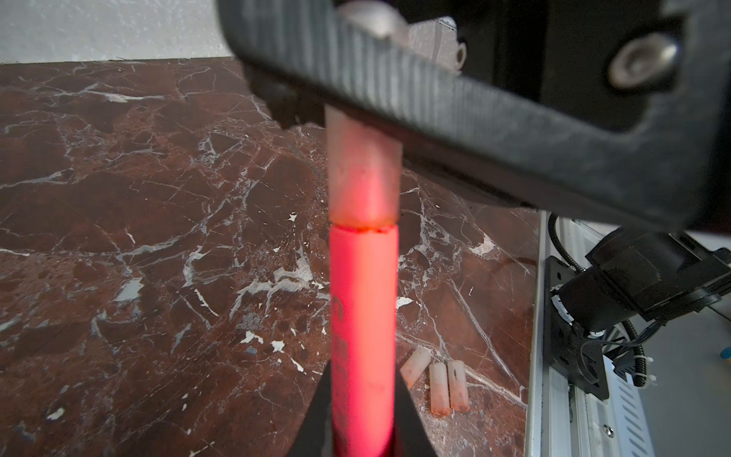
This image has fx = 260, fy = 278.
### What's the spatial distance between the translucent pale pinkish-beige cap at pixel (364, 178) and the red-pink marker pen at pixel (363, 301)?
0.9 in

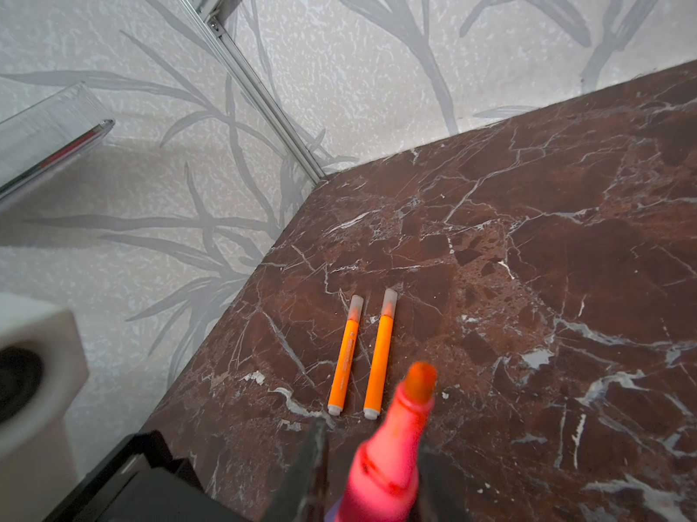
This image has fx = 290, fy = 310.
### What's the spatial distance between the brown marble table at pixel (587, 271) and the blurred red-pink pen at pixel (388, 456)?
10.5 in

